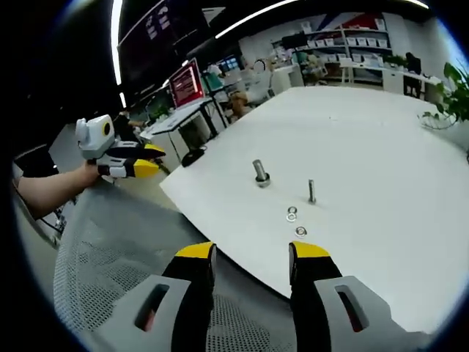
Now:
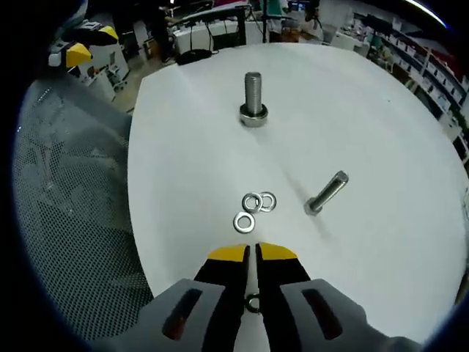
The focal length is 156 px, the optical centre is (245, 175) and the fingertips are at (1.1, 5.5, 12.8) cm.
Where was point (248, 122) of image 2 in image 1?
[262, 184]
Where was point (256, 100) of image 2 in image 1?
[262, 173]
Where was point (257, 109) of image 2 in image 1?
[265, 177]
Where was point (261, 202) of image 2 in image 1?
[292, 214]
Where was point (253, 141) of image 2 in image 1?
[269, 192]
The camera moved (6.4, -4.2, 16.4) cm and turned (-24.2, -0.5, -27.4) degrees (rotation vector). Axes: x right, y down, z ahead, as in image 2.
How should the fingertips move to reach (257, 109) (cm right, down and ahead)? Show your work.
In image 1: (265, 177)
Lens distortion: small
With the camera's turn undone = (265, 177) rotated by (24.2, 0.5, 27.4) degrees = (281, 121)
Disparity in x = 281 − 257 = 24 px
Pixels from centre = 281 − 245 = 36 px
Depth = (focal length × move right − pixels from centre × move ahead) / disparity = (156 × 6.4 − 36 × 16.4) / 24 = (998.4 − 590.4) / 24 = 408 / 24 = 17.0 cm
Right of the camera ≈ 1.4 cm
Down from the camera ≈ -7.8 cm
From the fingertips = (right, down, depth) − fingertips = (1.4, -7.8, 17.0) − (1.1, 5.5, 12.8) = (0.3, -13.3, 4.2) cm
If I closed now, would that point be between the fingertips? no
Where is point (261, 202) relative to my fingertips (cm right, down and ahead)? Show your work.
In image 1: (292, 214)
Lens distortion: too large to triangulate
Estimated depth ≈ 14.0 cm
Right of the camera = (x − centre x) × depth / focal length = (261 − 245) × 14.0 / 156 = 1.4 cm
Down from the camera = (y − centre y) × depth / focal length = (202 − 175) × 14.0 / 156 = 2.4 cm
From the fingertips = (right, down, depth) − fingertips = (1.4, 2.4, 14.0) − (1.1, 5.5, 12.8) = (0.3, -3.1, 1.2) cm
If I closed now, would that point be between the fingertips? no
